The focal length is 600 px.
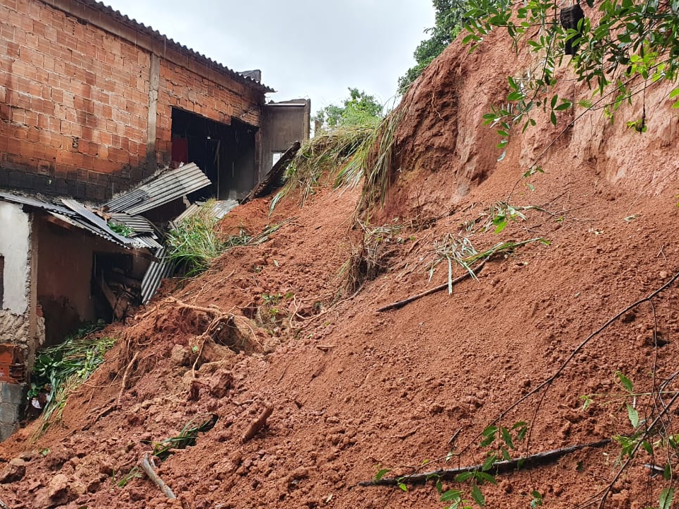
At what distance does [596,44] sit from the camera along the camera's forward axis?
2010 millimetres

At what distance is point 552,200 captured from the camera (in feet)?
15.2

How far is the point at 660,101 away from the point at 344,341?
253 cm

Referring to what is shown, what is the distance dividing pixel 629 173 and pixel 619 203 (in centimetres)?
29

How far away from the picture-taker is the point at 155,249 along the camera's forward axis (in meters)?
8.50

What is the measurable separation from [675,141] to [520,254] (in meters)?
1.21

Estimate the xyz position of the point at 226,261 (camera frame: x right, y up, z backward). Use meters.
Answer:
(-1.53, -0.10, -8.06)

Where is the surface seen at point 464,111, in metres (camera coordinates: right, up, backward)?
(1.27, 1.46, -6.20)

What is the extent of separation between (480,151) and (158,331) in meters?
3.83

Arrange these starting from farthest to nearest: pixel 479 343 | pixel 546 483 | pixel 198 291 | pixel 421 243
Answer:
pixel 198 291, pixel 421 243, pixel 479 343, pixel 546 483

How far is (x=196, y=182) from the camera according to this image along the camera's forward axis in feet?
34.2

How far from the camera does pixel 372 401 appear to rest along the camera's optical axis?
3.49m

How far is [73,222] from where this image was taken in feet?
23.6

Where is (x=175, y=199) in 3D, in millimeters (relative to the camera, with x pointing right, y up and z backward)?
(-2777, 941, -10001)

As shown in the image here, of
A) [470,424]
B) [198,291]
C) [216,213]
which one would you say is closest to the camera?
[470,424]

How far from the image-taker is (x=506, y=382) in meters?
3.05

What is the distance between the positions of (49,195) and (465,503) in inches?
321

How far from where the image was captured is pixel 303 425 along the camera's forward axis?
3.64 m

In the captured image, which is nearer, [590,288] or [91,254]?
[590,288]

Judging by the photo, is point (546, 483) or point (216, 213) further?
point (216, 213)

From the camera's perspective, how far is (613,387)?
8.88 feet

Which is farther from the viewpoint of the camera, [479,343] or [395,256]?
[395,256]

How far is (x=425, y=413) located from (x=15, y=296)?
6.12 metres
